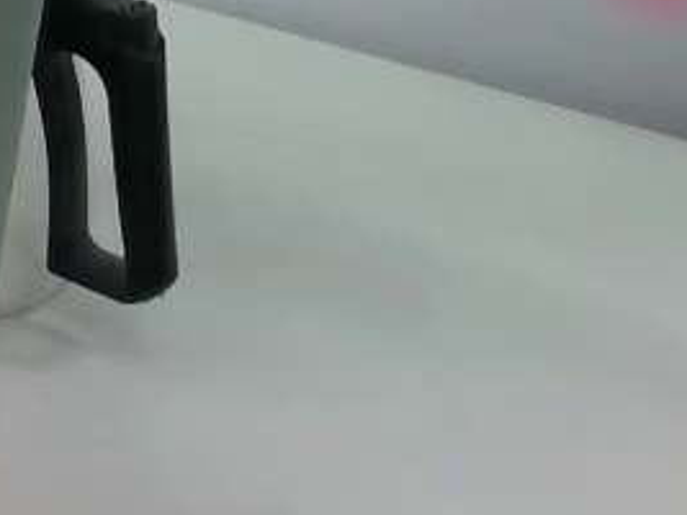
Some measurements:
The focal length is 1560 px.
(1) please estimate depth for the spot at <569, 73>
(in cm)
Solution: approximately 85.5 cm
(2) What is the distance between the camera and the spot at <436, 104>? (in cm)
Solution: approximately 79.7 cm
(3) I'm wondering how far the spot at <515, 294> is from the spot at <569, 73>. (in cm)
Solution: approximately 28.9 cm
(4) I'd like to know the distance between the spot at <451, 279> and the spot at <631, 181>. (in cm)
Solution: approximately 17.7 cm
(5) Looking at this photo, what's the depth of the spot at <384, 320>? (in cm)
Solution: approximately 55.5 cm
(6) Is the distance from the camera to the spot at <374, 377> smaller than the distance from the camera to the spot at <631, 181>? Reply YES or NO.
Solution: YES
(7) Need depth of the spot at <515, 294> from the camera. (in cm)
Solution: approximately 59.5 cm
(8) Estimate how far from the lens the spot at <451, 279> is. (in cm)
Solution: approximately 59.9 cm
